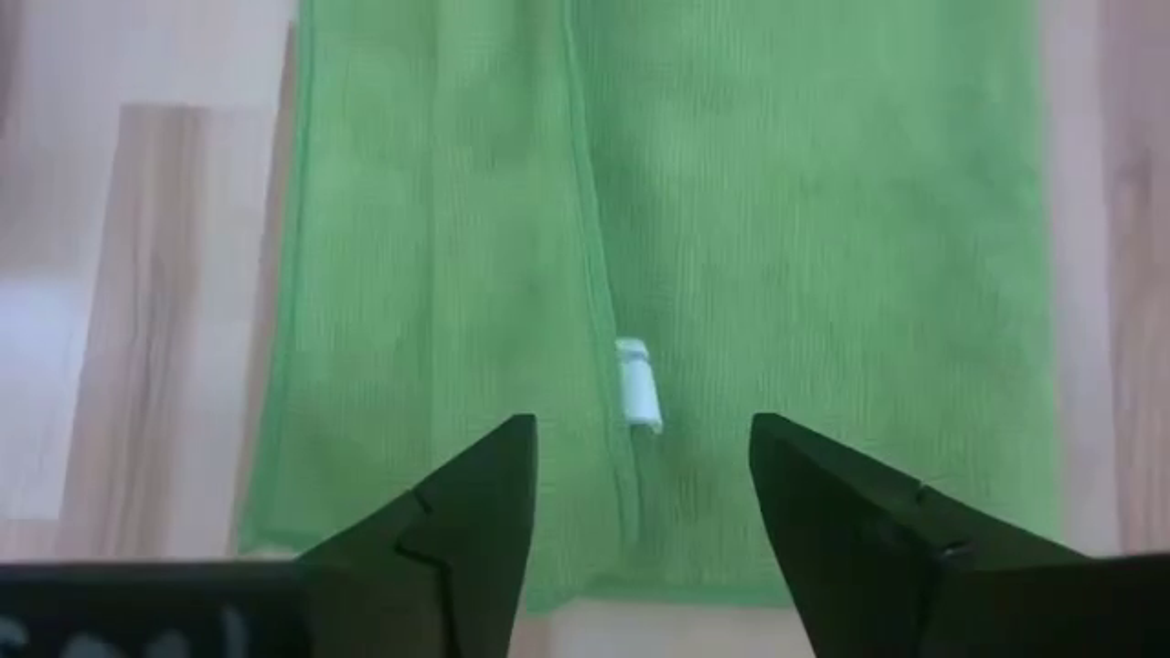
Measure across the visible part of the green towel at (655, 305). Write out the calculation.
Actual size ≈ 19.6 cm
Edges: (280, 305), (1048, 305)
Size in pixels = 1048 - 280 = 768 px
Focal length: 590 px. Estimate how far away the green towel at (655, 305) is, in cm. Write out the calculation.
Depth = focal length * actual size / size in pixels = 590 * 19.6 / 768 = 15.1 cm
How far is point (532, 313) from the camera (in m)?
0.15
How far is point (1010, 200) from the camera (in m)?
0.15
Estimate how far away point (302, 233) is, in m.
0.15
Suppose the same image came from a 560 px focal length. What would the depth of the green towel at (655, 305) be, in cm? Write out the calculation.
Depth = focal length * actual size / size in pixels = 560 * 19.6 / 768 = 14.3 cm
